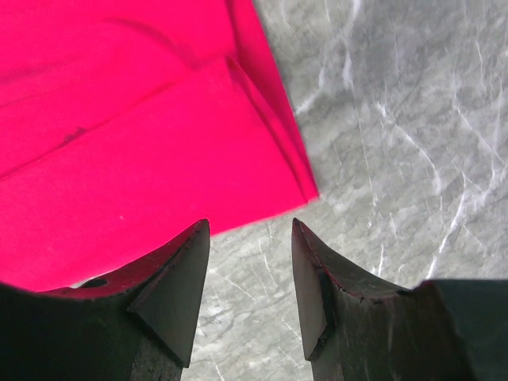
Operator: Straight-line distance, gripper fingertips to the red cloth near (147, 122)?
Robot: 10.1 centimetres.
